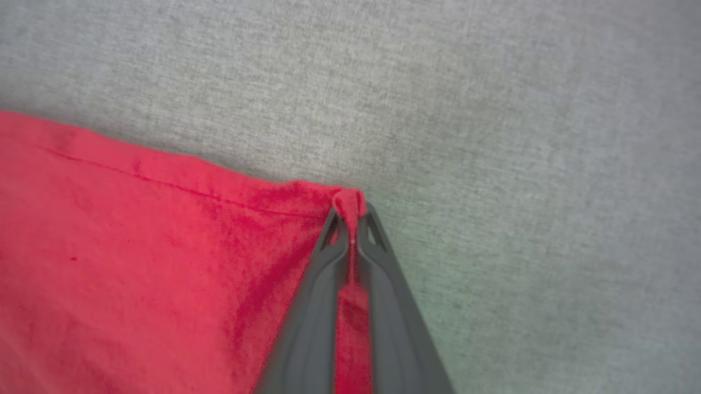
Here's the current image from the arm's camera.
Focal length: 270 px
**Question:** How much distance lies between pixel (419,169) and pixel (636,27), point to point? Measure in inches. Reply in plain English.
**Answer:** Measured point to point, pixel (419,169) and pixel (636,27) are 4.4 inches apart.

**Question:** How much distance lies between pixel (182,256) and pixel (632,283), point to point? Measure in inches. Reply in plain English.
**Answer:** Measured point to point, pixel (182,256) and pixel (632,283) are 7.2 inches apart.

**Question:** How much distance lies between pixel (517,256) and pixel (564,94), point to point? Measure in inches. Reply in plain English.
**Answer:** Measured point to point, pixel (517,256) and pixel (564,94) are 2.6 inches apart.

